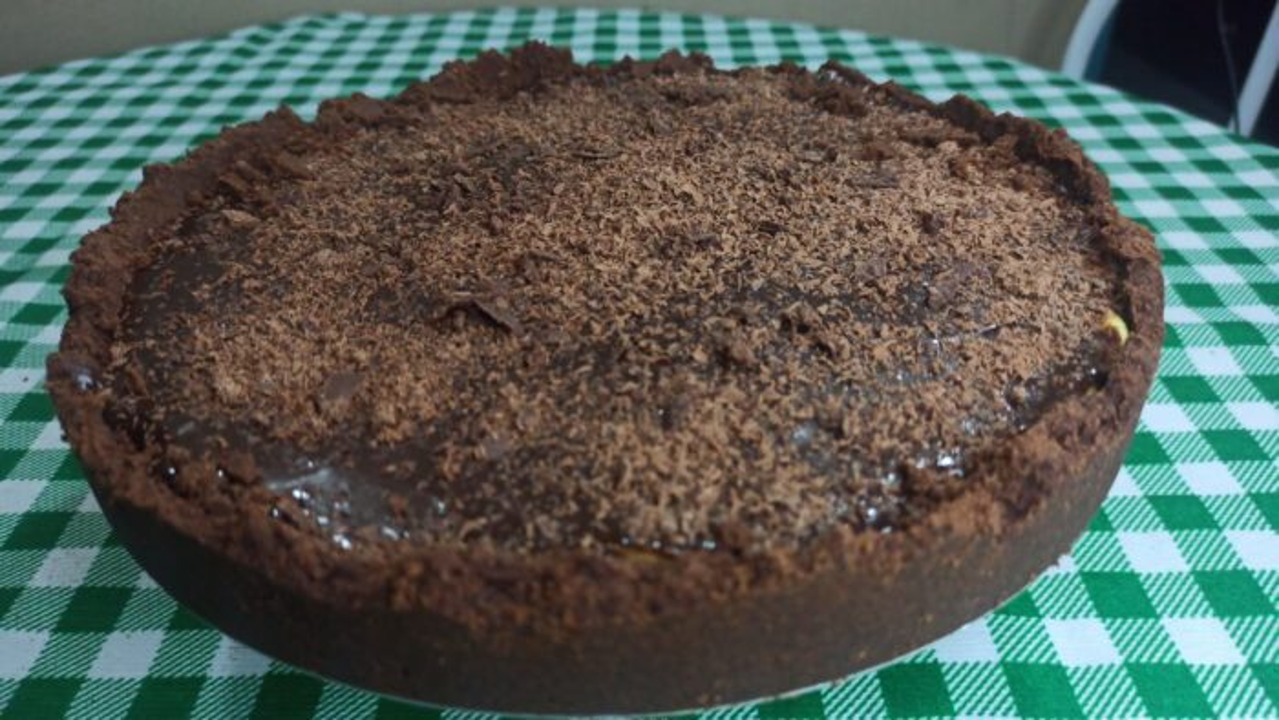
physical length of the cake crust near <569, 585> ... 215 mm
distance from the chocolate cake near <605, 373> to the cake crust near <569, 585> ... 65 mm
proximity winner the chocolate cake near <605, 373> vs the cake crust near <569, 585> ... The cake crust
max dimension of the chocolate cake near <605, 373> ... 256 mm
